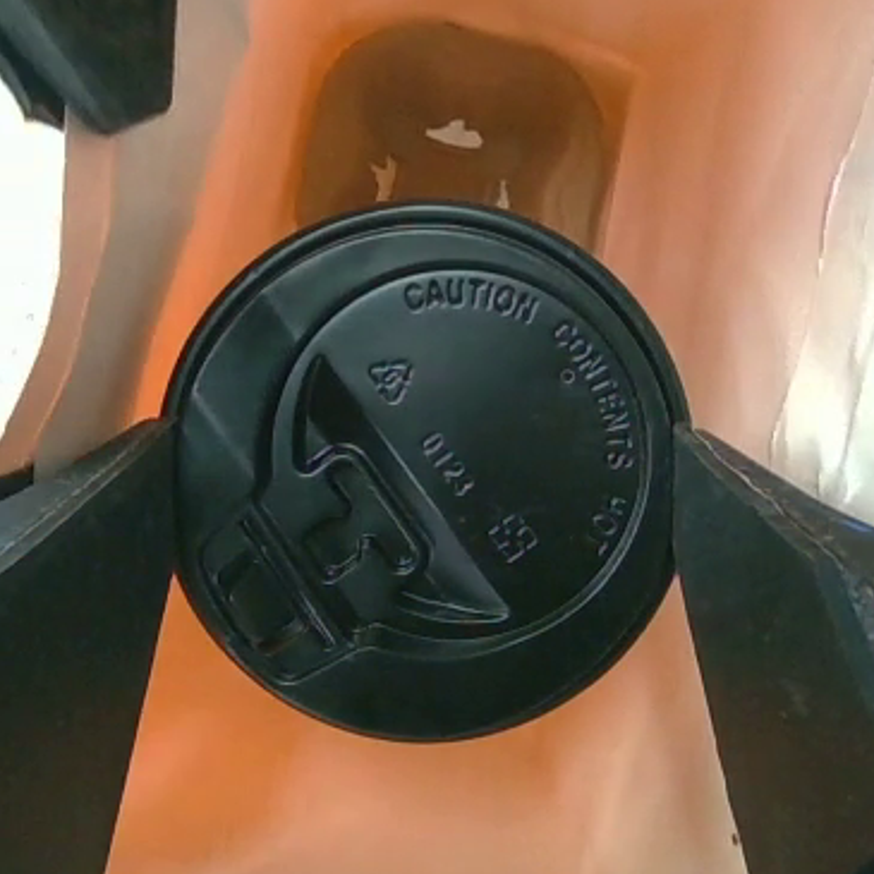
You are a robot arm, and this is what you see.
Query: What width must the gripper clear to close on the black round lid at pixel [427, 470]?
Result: 76 mm or so.
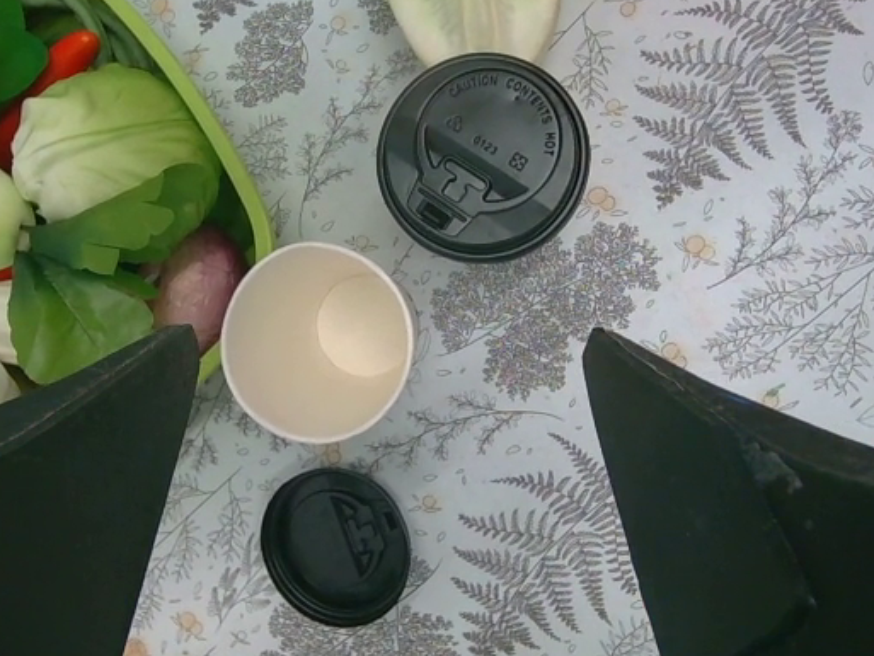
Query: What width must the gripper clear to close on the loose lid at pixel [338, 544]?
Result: 88 mm or so.
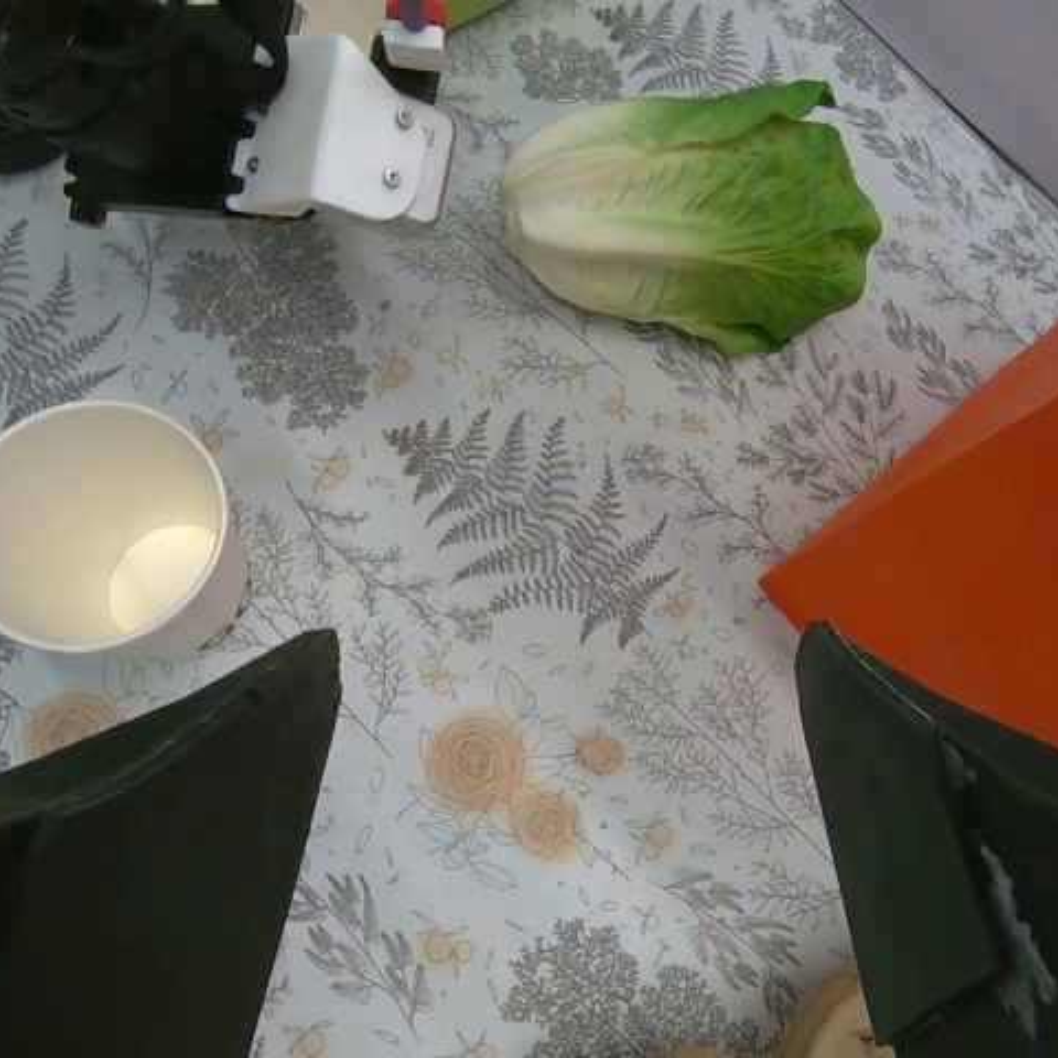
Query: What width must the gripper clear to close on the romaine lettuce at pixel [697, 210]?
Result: 114 mm or so.
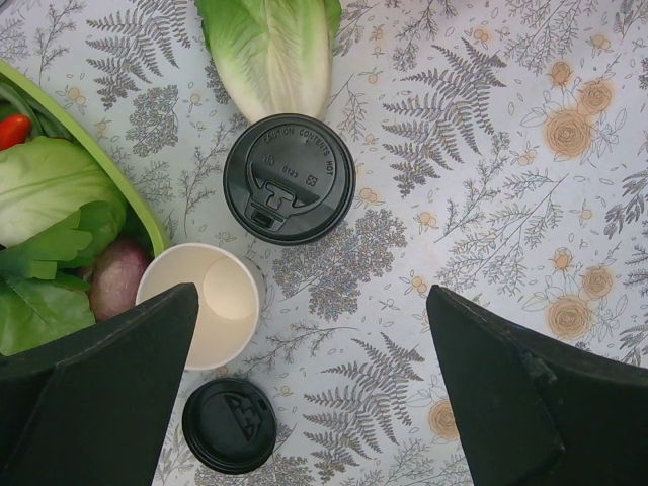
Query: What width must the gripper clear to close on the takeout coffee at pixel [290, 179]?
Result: 88 mm or so.
